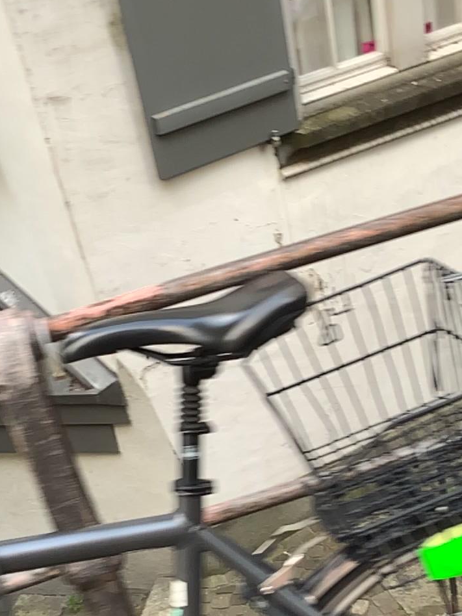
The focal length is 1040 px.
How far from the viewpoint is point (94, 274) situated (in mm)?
4302

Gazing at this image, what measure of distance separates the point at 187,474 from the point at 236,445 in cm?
332

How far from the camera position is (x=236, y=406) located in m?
4.66

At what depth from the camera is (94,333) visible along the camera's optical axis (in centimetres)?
119

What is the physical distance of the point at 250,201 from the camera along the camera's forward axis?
14.1 feet

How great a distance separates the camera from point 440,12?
15.9 feet

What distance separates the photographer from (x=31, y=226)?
4.42 m

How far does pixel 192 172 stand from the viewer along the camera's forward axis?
413 cm

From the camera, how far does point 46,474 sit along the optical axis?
127 centimetres

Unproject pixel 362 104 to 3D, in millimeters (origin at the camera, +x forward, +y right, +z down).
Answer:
(4509, 565, -870)

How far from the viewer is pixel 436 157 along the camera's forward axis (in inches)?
183

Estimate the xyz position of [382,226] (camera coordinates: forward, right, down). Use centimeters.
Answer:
(114, 17, -9)

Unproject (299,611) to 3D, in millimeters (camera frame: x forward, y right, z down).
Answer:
(1183, 79, 351)
